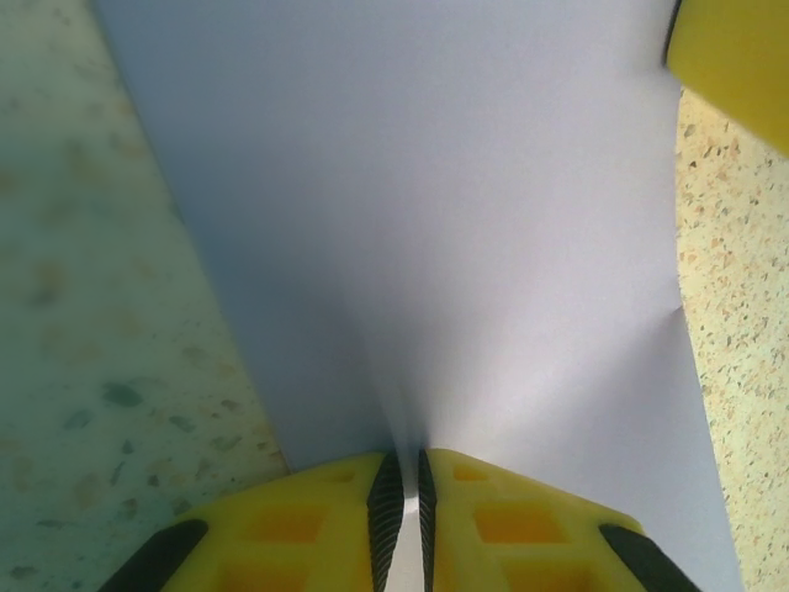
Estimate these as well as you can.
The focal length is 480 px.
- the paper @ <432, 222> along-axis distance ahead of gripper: 0.4 inches
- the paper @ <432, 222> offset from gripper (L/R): right 0.2 inches
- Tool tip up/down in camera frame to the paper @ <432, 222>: up
